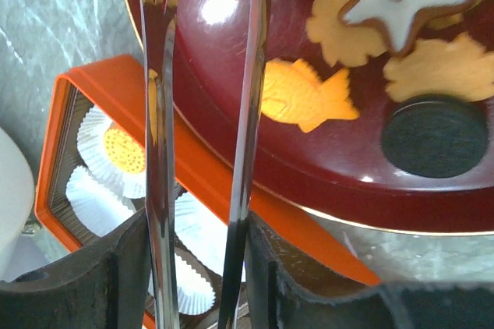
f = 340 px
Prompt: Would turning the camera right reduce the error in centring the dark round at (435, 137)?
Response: Yes

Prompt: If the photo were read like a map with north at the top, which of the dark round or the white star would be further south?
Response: The dark round

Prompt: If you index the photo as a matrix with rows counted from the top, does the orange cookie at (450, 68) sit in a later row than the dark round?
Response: No

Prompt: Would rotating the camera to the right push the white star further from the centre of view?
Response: No

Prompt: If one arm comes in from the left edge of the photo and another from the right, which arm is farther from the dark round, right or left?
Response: Left

